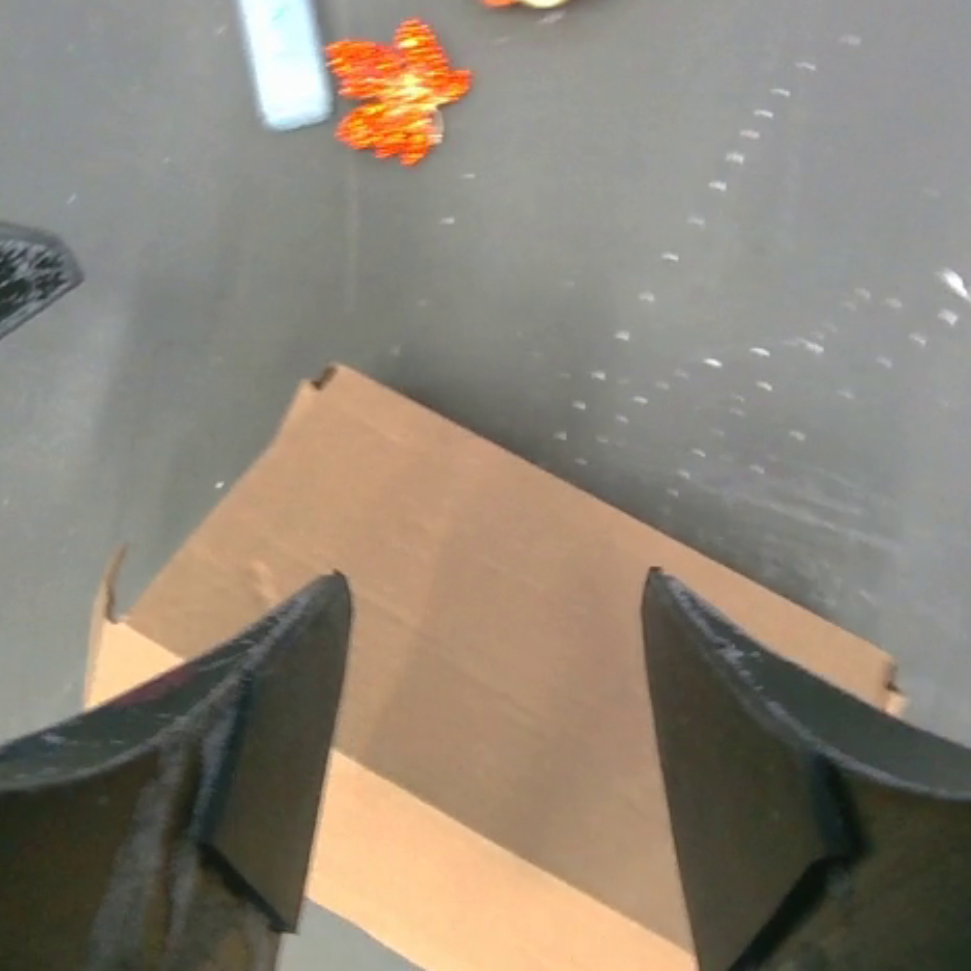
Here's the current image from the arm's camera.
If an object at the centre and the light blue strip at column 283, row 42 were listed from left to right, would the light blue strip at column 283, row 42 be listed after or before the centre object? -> before
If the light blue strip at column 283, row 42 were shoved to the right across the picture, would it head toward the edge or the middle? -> the middle
